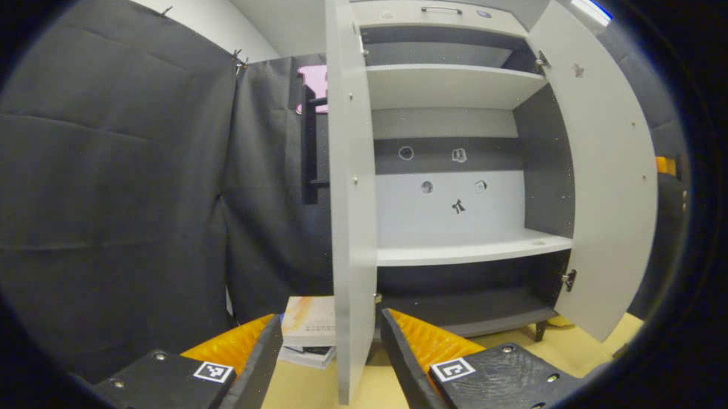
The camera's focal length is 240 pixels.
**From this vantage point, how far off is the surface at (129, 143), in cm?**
46.3 centimeters

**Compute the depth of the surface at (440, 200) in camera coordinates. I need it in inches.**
28.6 inches

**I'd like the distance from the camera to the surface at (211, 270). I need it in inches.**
33.0 inches

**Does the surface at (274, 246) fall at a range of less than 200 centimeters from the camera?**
yes

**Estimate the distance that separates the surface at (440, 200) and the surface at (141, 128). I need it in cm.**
105.3 centimeters

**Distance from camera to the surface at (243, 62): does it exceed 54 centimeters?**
yes

